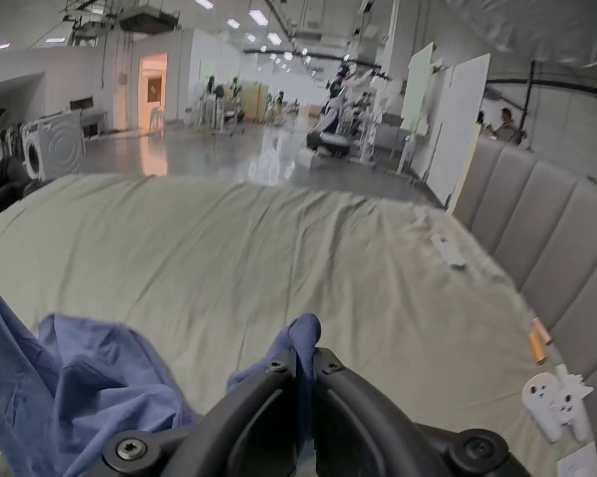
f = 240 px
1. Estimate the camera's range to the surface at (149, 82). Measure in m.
5.29m
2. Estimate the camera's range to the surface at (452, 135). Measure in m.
2.28m
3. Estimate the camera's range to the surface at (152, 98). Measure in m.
5.55m
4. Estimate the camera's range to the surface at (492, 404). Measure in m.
0.23m
